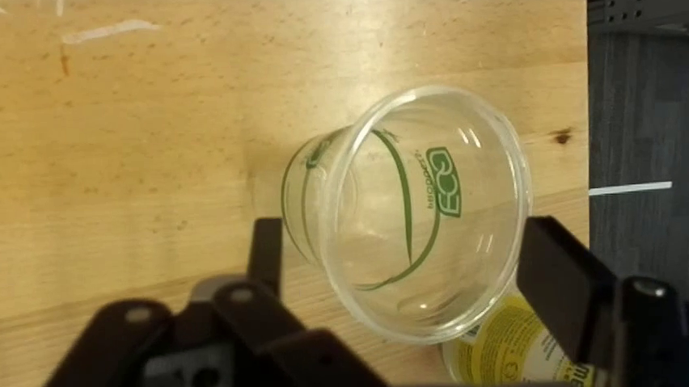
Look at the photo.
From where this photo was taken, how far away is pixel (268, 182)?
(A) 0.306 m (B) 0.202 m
A
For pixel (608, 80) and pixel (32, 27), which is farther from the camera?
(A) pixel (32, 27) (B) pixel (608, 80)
B
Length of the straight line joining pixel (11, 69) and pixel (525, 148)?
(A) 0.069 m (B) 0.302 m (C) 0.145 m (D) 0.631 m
B
